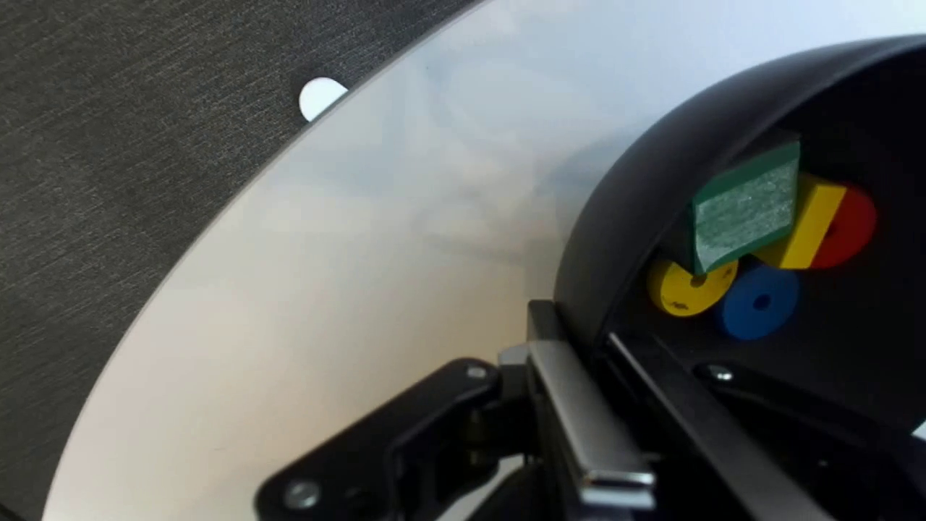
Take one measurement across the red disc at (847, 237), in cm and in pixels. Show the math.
True span ~ 2.6 cm
Edges: (834, 266), (867, 196)
Span in pixels = sqrt((867 - 834)**2 + (266 - 196)**2) = 77 px
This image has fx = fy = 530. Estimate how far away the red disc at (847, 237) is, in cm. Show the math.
Depth = focal length * true span / span in pixels = 530 * 2.6 / 77 = 17.9 cm
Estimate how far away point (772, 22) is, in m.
0.19
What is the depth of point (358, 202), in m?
0.20
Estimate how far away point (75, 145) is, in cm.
82.2
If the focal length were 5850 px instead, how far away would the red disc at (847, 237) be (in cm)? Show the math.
Depth = focal length * true span / span in pixels = 5850 * 2.6 / 77 = 197.5 cm
